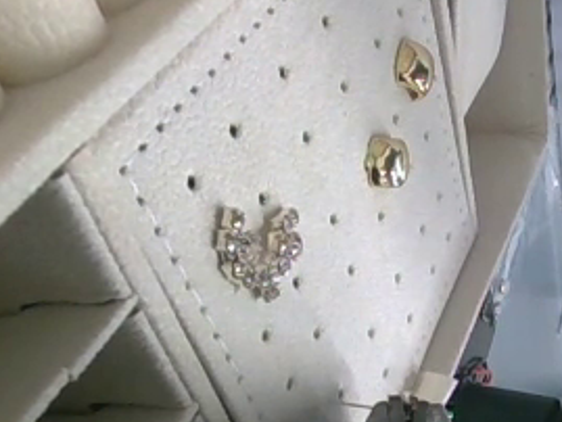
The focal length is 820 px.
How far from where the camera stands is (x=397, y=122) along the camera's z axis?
6.58 inches

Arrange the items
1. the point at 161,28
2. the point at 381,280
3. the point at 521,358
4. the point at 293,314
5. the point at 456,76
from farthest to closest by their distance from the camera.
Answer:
the point at 521,358 > the point at 456,76 > the point at 381,280 > the point at 293,314 > the point at 161,28

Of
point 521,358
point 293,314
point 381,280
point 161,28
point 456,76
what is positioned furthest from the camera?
point 521,358

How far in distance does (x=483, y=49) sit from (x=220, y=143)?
11.8 centimetres

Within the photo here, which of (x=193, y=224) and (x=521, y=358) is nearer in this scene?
(x=193, y=224)

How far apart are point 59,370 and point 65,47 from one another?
35 mm

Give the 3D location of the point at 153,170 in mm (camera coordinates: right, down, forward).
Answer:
(-15, -5, 104)

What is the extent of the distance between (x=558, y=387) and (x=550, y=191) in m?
0.23

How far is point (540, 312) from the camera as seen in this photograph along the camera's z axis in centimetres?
64.4

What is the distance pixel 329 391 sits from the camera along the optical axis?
145 mm

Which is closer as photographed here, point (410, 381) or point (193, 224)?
point (193, 224)

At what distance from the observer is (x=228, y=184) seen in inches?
4.62

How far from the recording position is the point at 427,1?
0.18 meters

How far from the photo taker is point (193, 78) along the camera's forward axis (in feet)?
0.36

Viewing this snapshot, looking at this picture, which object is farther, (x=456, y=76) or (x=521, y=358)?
(x=521, y=358)

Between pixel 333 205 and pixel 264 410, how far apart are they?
39 mm

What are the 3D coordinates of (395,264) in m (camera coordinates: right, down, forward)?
(0.024, 0.011, 0.170)

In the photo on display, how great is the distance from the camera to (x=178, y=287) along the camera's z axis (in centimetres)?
10.7

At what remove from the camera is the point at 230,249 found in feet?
0.38

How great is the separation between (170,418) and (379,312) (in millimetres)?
64

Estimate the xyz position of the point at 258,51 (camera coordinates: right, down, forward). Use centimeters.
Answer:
(-0.3, -2.3, 12.4)

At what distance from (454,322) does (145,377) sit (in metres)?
0.10

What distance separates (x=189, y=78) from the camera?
11.1 cm
